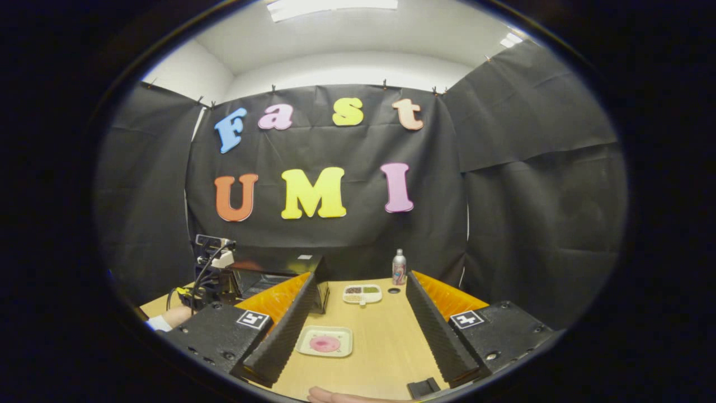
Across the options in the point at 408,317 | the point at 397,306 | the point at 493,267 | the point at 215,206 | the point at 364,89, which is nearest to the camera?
the point at 408,317

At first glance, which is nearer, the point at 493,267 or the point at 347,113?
the point at 493,267

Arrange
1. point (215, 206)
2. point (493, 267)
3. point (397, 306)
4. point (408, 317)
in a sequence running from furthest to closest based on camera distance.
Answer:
point (215, 206) → point (493, 267) → point (397, 306) → point (408, 317)

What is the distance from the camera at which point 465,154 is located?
2.983 feet

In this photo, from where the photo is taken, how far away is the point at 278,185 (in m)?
0.896

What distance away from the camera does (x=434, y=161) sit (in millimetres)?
967

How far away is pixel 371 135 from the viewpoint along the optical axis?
95.5 cm

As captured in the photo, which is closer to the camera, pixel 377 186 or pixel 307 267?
pixel 307 267

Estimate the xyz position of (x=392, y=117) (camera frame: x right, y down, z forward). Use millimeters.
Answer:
(204, -614, 969)

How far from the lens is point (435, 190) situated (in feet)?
3.130

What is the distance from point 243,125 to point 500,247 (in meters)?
1.697

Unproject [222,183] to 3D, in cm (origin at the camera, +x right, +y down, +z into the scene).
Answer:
(-83.2, -15.2, 84.3)

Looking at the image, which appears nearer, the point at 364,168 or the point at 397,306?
the point at 397,306

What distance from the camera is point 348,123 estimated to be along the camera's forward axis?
3.115ft

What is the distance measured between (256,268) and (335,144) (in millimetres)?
796

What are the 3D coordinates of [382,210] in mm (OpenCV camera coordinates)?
(117, 28, 929)

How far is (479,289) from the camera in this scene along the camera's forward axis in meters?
0.748

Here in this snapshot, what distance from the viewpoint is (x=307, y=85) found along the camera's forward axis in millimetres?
972

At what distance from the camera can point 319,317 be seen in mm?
495

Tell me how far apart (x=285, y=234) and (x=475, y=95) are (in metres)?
1.426

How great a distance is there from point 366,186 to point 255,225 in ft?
2.158

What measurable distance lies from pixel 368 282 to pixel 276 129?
109.8 cm

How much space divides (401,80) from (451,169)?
882mm
